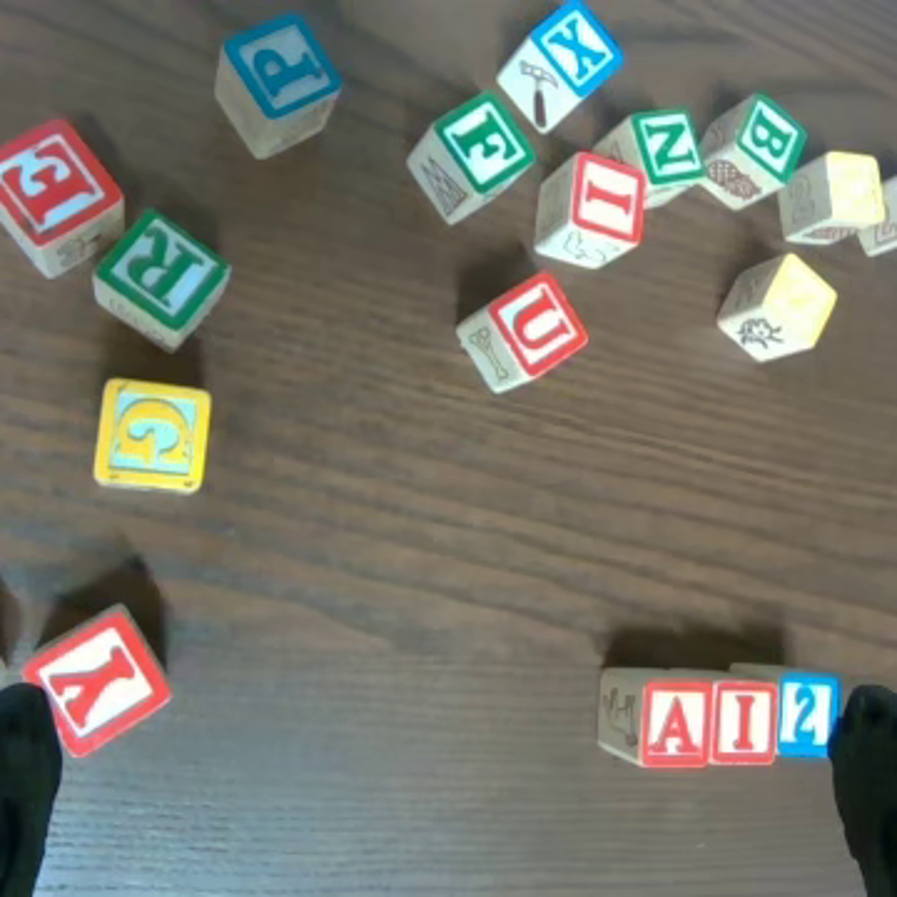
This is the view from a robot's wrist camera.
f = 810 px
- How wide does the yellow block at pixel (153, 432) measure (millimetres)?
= 29
